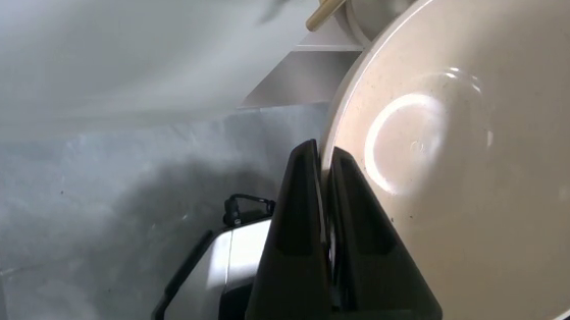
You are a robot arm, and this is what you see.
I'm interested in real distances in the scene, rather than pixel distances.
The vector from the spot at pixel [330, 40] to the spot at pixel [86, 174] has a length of 20.7 inches.
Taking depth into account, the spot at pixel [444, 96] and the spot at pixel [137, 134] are 25.6 inches apart.
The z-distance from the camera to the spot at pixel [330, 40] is 17.8 inches.
